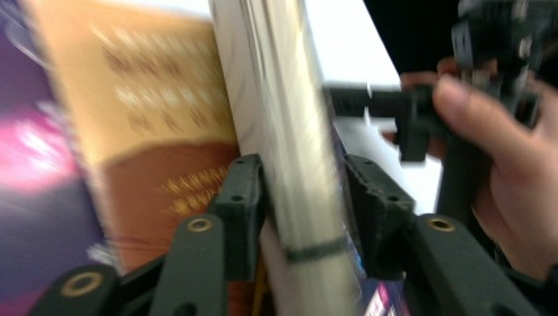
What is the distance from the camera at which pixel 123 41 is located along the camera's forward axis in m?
0.13

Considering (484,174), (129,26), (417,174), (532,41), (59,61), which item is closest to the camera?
(59,61)

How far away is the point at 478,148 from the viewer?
7.44 inches

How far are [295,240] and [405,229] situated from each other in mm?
30

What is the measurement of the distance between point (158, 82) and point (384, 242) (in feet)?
0.40

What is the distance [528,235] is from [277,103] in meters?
0.19

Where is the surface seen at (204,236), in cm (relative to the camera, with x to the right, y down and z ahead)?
(-1.7, 1.8, 6.4)

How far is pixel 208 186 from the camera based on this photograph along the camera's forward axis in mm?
138

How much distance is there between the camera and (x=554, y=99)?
0.17 metres

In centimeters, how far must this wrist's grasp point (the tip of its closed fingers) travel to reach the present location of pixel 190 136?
6.2

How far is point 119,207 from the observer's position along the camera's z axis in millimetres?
107

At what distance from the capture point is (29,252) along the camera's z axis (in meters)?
0.09

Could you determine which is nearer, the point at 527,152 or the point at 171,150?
the point at 171,150

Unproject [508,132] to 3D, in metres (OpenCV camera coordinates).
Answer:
(0.125, -0.014, 0.154)

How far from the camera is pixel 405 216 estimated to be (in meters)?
0.07

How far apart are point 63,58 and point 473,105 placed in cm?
19.8

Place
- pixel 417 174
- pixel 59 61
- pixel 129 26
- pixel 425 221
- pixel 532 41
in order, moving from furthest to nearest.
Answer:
1. pixel 417 174
2. pixel 532 41
3. pixel 129 26
4. pixel 59 61
5. pixel 425 221

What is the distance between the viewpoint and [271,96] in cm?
8.1

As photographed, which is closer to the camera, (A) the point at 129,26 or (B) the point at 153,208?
(B) the point at 153,208

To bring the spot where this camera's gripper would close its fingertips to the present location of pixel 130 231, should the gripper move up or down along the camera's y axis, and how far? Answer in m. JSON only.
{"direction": "down", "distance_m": 0.020}

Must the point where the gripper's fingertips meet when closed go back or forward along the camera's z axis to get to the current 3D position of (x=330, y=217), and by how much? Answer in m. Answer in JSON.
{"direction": "back", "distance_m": 0.034}

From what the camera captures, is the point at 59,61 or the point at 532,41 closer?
the point at 59,61

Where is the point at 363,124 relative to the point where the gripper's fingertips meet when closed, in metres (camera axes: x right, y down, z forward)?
(0.081, -0.043, 0.189)

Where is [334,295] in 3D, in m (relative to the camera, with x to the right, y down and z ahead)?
(0.016, 0.038, 0.079)

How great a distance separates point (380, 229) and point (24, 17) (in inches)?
5.73

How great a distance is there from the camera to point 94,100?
0.11 m

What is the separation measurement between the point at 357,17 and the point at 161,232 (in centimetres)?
40.5
